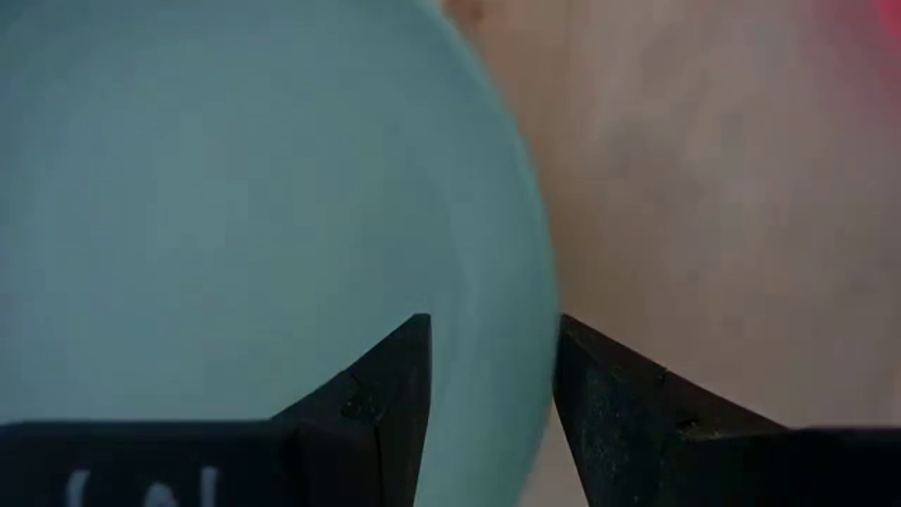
fingertip offset to the pale mint plate located at x=254, y=211 (centimeters): 7.2 left; 2.1 up; 4.2 forward
